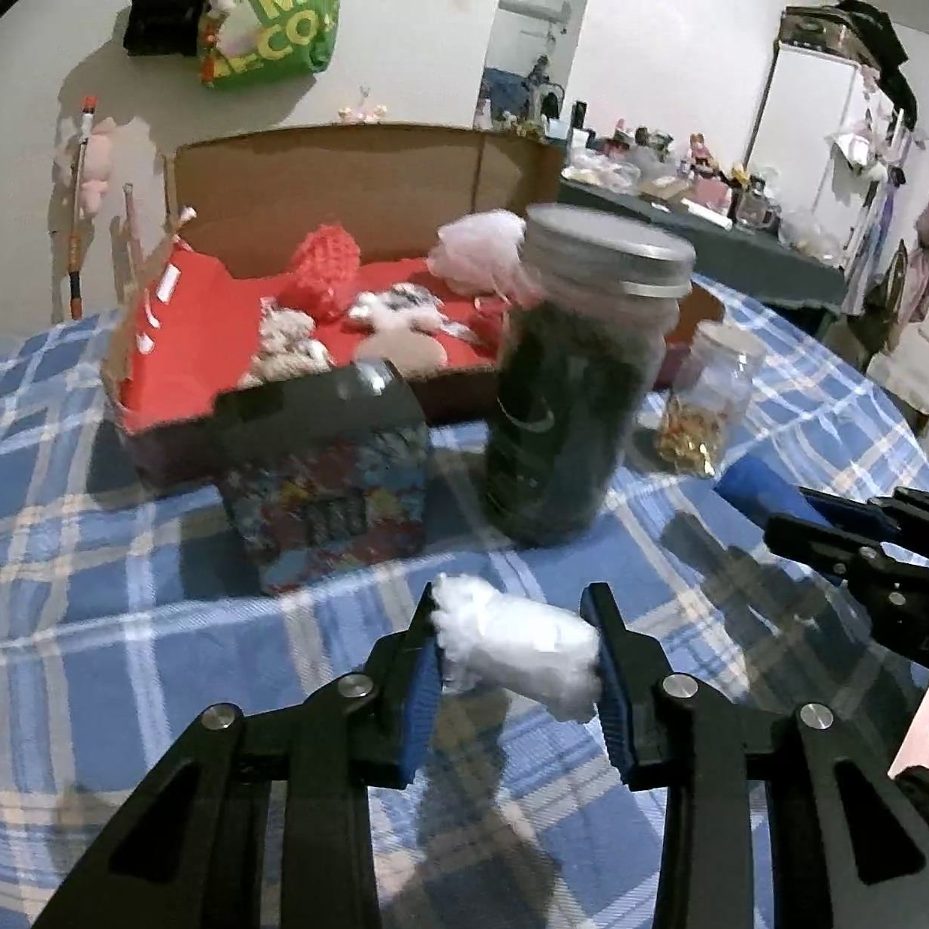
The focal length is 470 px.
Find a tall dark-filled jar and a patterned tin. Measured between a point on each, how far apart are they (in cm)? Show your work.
Tall dark-filled jar: at (579, 376), depth ≈ 14.1 cm
Patterned tin: at (331, 496), depth ≈ 13.6 cm
Gap across the image ≈ 8.5 cm
Depth gap = 14.1 − 13.6 = 0.5 cm
Total distance = √(gap across the image² + depth gap²) = √(8.5² + 0.5²) = 8.5 cm
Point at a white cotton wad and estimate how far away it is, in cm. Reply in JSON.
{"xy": [519, 639], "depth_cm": 9.5}
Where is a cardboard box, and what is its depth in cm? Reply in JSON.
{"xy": [369, 188], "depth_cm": 33.6}
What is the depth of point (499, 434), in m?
0.171
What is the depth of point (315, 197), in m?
0.317
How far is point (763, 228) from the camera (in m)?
1.225
